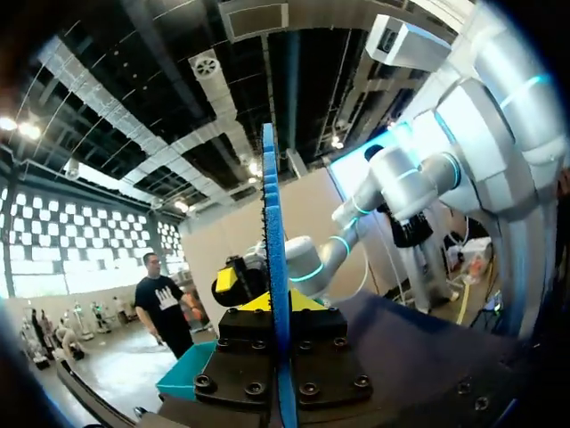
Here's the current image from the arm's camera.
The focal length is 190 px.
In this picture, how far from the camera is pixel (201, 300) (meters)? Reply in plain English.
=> Looks like 2.48 m.
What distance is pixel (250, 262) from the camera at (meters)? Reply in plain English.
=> About 0.38 m from the camera.
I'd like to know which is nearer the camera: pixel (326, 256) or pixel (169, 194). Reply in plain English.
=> That's pixel (326, 256).
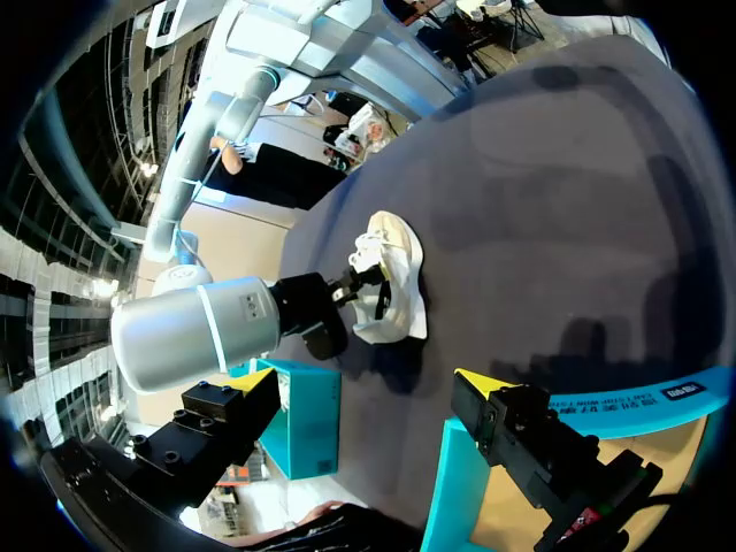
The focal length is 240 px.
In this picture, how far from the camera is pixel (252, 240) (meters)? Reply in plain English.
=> Looks like 2.19 m.
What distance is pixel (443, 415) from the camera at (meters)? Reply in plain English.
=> About 0.34 m from the camera.
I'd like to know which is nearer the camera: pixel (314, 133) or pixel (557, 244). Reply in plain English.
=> That's pixel (557, 244).
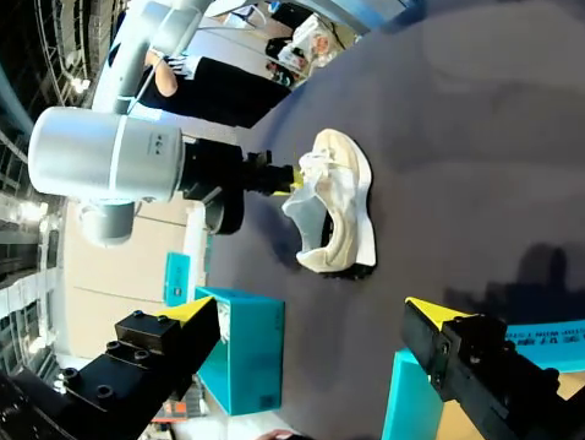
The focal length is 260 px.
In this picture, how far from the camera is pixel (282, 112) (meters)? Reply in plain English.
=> Looks like 0.81 m.
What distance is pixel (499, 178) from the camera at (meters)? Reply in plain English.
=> About 0.25 m from the camera.
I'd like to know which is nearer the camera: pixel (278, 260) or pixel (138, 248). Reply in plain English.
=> That's pixel (278, 260).
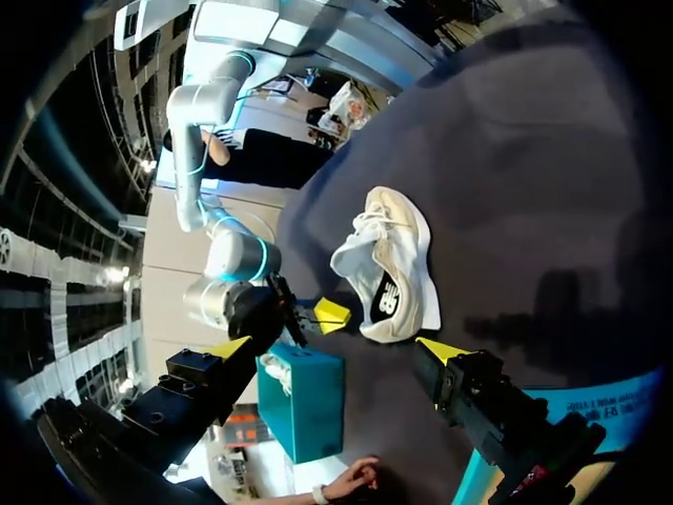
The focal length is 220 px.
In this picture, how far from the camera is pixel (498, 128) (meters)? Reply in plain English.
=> Looks like 0.23 m.
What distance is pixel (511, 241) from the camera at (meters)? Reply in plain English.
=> About 0.23 m from the camera.
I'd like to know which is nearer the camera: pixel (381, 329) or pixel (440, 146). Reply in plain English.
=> That's pixel (381, 329).
